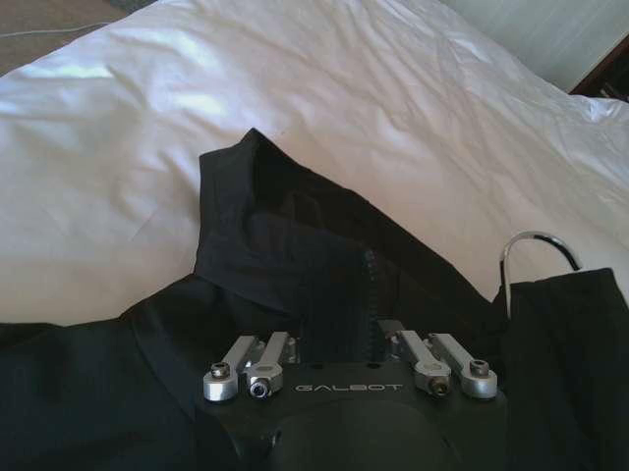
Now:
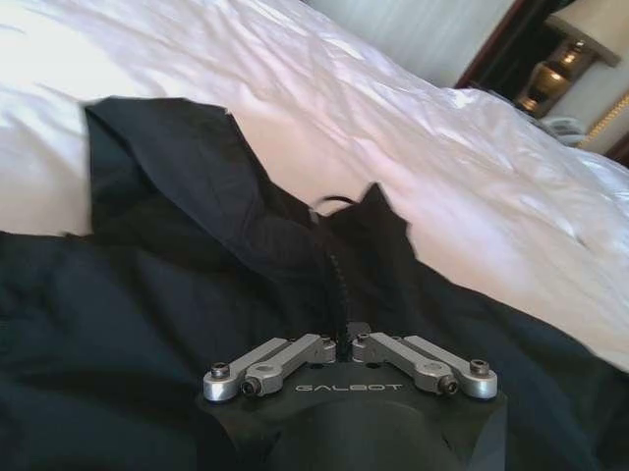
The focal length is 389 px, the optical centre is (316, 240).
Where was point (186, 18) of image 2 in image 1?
[319, 23]
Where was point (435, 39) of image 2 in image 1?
[563, 29]
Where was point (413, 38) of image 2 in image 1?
[536, 28]
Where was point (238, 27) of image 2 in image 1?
[367, 31]
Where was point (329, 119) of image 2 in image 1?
[465, 149]
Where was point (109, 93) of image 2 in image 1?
[253, 126]
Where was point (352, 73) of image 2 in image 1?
[481, 83]
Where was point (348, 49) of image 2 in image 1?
[475, 51]
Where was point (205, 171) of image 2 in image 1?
[377, 267]
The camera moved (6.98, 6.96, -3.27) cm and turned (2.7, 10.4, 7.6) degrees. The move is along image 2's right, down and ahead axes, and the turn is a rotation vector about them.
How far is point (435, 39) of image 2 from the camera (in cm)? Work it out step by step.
Match in image 1: (563, 29)
Lens distortion: small
With the camera's turn undone = (563, 29) rotated by (-2.7, -10.4, -7.6) degrees = (444, 45)
Parallax in x = 444 - 435 = 9 px, too small to triangulate
Depth by eye: about 323.4 cm
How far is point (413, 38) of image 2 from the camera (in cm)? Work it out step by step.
Match in image 1: (536, 28)
Lens distortion: small
With the camera's turn undone = (536, 28) rotated by (-2.7, -10.4, -7.6) degrees = (422, 45)
Parallax in x = 422 - 413 = 9 px, too small to triangulate
Depth by eye: about 321.6 cm
